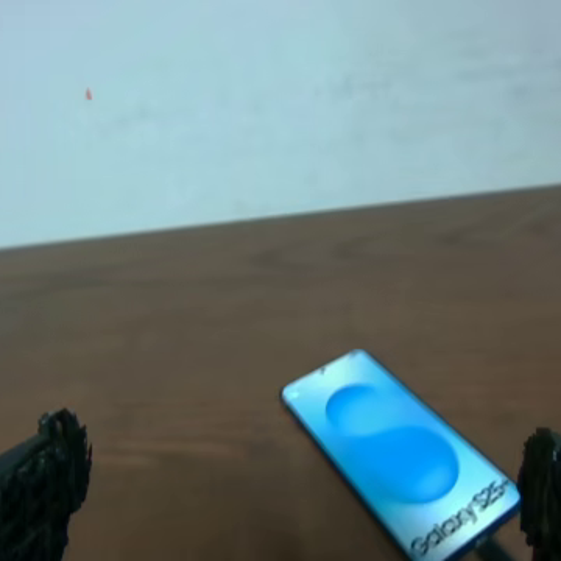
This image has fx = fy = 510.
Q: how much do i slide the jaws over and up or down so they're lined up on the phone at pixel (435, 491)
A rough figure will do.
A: right: 3 inches; down: 6 inches
